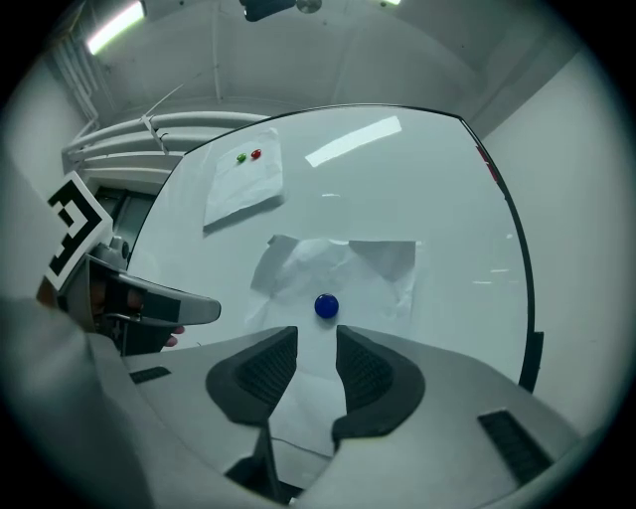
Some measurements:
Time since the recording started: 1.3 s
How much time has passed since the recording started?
1.3 seconds have passed since the recording started.
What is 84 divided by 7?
84 divided by 7 is 12.
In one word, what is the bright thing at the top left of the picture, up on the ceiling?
Light
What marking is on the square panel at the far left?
A blocky black-and-white pattern
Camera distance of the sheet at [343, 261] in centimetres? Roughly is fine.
approximately 19 centimeters
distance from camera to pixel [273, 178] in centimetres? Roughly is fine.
approximately 28 centimeters
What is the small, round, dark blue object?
It looks like a small blue ball.
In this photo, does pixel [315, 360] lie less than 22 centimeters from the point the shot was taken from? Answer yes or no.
yes
